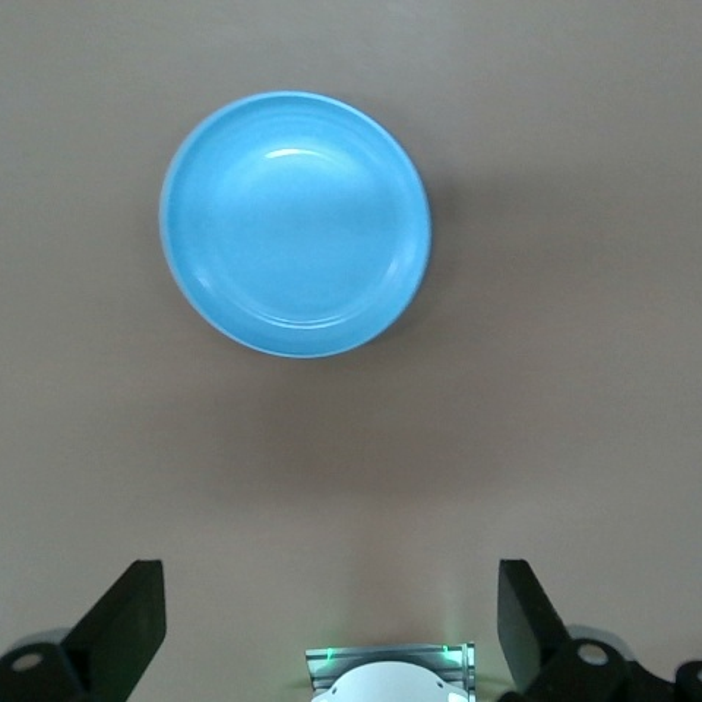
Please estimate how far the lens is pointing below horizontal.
66°

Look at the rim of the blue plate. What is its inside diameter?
18.9 cm

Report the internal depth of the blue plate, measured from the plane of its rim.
2.2 cm

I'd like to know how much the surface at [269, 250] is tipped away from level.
2°

